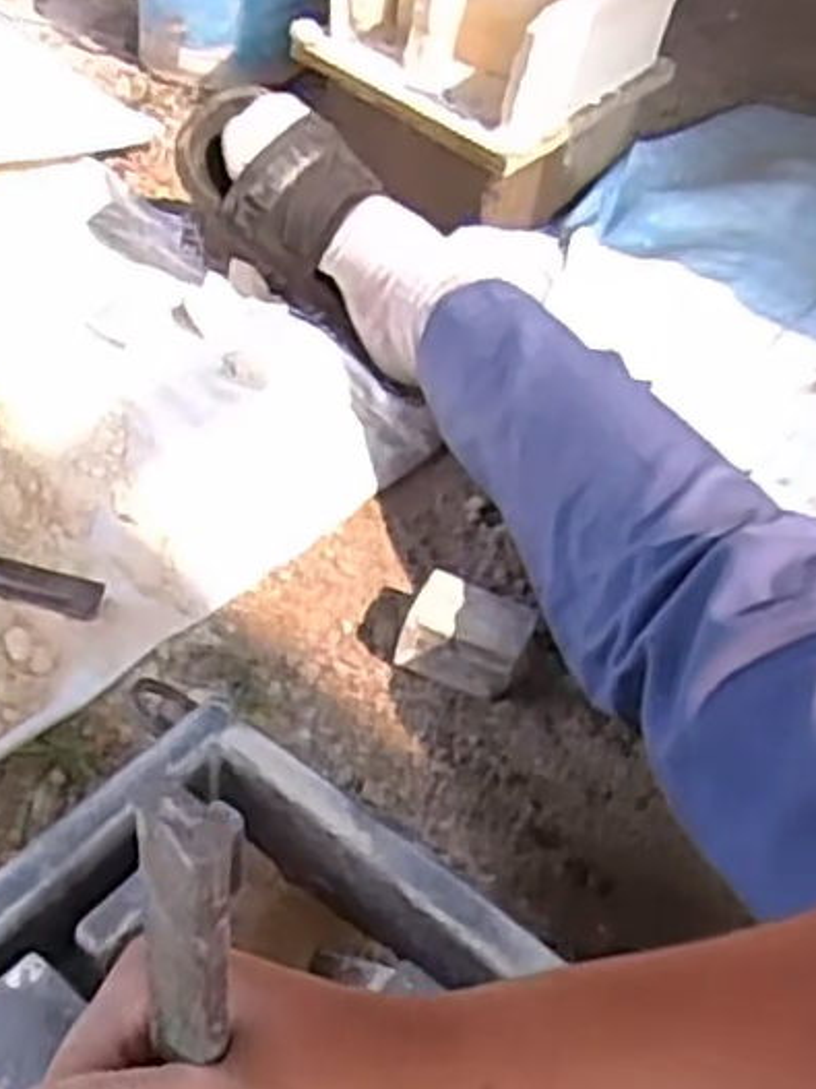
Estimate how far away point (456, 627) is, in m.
0.81
